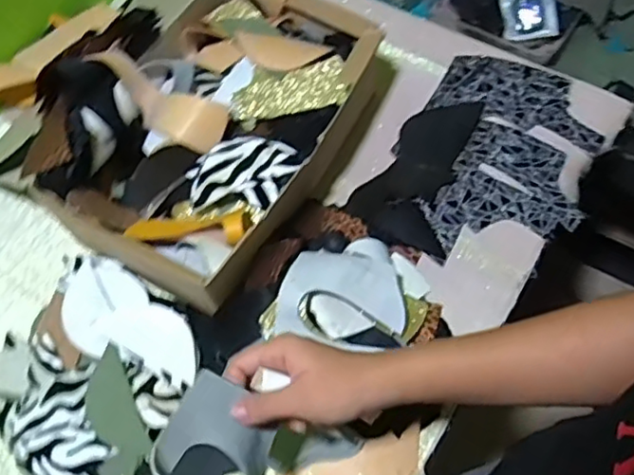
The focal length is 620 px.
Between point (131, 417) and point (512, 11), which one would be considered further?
point (512, 11)

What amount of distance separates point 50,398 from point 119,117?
26.9cm

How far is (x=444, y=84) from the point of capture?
694 mm

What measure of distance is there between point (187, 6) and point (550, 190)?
42.0 centimetres

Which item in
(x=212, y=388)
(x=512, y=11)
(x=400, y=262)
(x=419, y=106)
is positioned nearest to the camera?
(x=212, y=388)

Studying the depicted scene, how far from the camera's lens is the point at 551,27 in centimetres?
81.4

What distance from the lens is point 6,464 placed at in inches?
22.18

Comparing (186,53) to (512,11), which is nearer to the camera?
(186,53)

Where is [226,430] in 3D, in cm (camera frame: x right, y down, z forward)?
(-5.9, 12.6, 41.1)

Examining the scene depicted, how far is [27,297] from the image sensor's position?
2.084 feet

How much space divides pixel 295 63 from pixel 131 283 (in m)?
0.28

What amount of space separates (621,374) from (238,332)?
1.074ft

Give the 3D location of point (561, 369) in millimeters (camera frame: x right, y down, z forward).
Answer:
(154, 83, 395)

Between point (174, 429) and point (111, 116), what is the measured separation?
0.33 metres

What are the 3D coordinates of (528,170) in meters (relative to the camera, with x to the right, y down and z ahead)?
(0.224, -0.072, 0.654)

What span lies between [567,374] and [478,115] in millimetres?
363

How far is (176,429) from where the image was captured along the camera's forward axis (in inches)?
15.32

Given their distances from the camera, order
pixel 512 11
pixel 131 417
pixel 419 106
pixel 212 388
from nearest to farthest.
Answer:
1. pixel 212 388
2. pixel 131 417
3. pixel 419 106
4. pixel 512 11

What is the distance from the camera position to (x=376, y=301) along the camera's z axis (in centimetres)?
56.4

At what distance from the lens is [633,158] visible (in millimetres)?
785

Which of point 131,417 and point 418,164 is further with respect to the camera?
point 418,164

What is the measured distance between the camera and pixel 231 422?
0.41 m

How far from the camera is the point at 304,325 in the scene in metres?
0.56
